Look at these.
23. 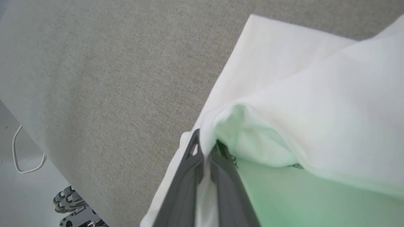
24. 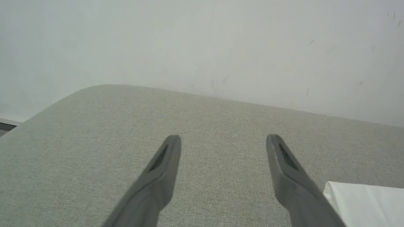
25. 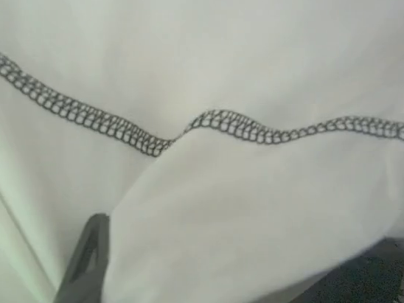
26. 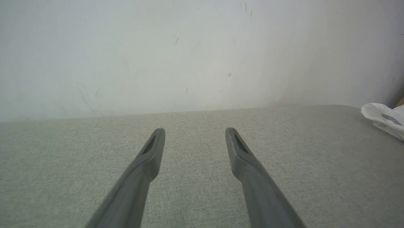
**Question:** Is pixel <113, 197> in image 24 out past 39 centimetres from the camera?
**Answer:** nope

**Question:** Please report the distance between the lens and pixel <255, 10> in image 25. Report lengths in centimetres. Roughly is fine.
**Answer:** 16 centimetres

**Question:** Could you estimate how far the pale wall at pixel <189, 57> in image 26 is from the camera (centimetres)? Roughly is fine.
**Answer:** 39 centimetres

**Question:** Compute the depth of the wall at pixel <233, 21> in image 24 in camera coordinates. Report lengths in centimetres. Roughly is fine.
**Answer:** 51 centimetres

